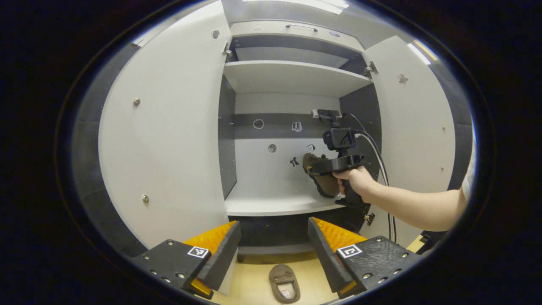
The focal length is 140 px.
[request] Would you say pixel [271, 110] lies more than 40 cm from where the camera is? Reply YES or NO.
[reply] YES
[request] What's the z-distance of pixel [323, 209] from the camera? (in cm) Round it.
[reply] It's about 37 cm away.
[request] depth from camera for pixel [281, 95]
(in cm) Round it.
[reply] Roughly 55 cm.
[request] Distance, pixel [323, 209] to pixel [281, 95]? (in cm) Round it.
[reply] About 54 cm apart.
